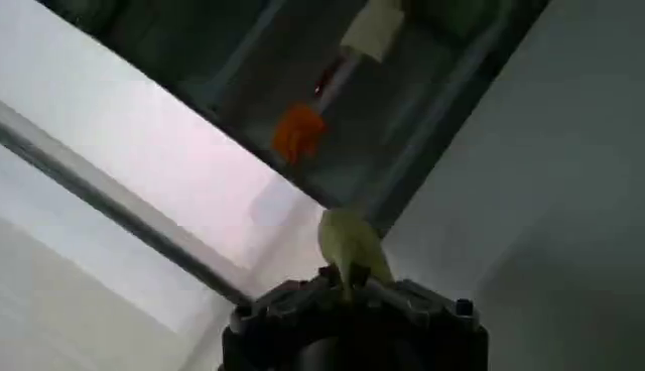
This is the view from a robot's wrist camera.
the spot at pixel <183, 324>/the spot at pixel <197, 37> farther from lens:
The spot at pixel <183, 324>.
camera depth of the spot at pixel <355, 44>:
1.16 metres.
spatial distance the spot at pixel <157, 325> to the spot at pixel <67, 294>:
0.49 metres.
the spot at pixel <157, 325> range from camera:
1.78 metres.
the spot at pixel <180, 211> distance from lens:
1.74 metres.
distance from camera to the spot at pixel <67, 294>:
1.74 metres.
